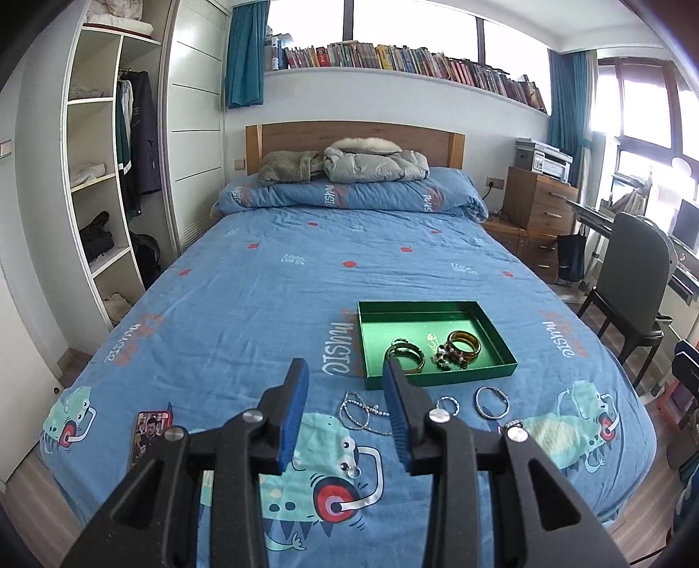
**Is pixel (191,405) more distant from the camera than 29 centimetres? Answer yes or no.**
Yes.

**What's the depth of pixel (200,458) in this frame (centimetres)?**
6.3 centimetres.

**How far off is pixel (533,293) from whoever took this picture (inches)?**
28.5 inches.

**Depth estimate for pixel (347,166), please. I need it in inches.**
51.4 inches.

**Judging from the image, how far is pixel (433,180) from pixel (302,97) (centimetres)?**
108.9 centimetres.

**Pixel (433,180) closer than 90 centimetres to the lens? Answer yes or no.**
No.

